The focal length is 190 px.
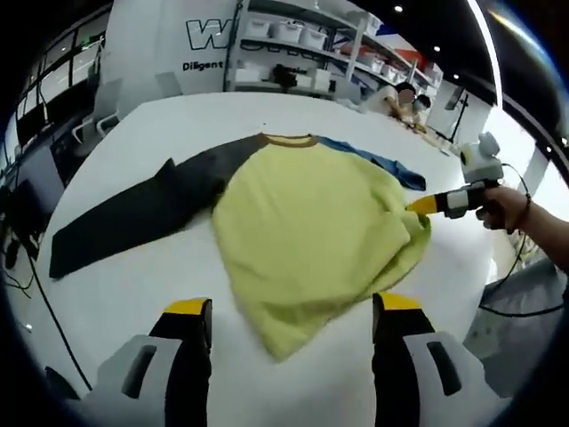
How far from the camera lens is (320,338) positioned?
0.412 ft

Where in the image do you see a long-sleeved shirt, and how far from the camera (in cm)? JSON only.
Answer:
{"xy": [311, 222], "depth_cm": 21.7}

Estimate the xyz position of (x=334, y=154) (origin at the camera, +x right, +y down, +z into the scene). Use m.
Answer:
(0.096, -0.123, 0.374)

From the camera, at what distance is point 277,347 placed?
11.6cm

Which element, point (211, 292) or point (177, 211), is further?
point (177, 211)

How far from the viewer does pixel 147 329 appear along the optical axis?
0.097m

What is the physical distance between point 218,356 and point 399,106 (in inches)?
87.82

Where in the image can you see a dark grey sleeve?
(124, 218)

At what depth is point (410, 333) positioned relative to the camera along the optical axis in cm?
6.0

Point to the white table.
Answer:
(107,294)

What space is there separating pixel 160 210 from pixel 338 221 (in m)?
0.216

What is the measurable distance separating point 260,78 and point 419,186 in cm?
226.5

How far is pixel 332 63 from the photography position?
90.25 inches

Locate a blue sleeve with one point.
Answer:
(373, 160)

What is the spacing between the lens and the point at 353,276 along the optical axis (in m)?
0.169

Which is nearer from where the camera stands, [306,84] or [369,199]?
[369,199]

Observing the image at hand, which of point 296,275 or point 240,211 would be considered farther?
point 240,211

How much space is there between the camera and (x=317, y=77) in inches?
77.55

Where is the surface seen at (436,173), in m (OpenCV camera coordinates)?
(0.527, -0.143, 0.508)

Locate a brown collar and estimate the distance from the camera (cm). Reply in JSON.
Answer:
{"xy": [286, 140], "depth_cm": 37.9}

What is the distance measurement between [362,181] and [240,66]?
2.184 m

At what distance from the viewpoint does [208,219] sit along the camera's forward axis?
19.4 centimetres
